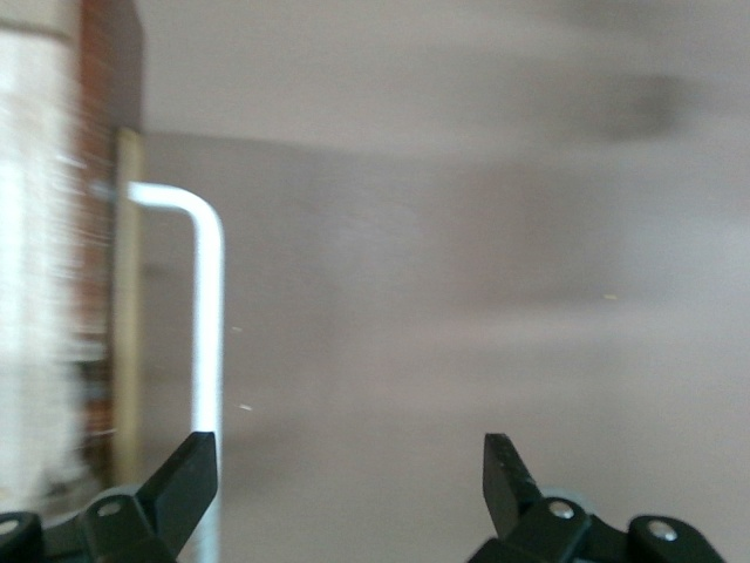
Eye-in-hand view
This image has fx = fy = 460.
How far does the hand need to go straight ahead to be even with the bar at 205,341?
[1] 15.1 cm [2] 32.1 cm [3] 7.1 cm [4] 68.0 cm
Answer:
1
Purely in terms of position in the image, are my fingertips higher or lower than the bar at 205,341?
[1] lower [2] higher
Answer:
1
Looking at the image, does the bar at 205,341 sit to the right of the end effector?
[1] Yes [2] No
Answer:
2
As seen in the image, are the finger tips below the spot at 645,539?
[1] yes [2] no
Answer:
2
